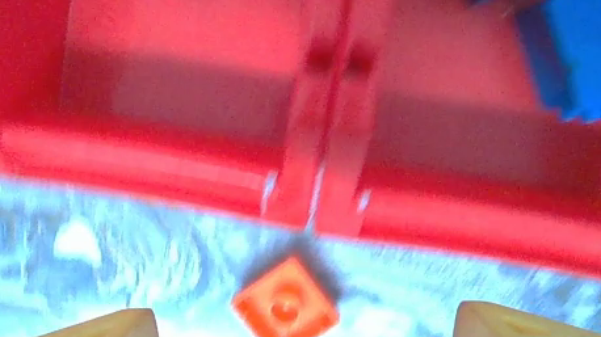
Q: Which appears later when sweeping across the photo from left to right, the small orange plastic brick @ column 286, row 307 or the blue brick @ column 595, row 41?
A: The blue brick.
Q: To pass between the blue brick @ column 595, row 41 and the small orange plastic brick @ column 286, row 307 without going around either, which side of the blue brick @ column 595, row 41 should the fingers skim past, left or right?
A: Left.
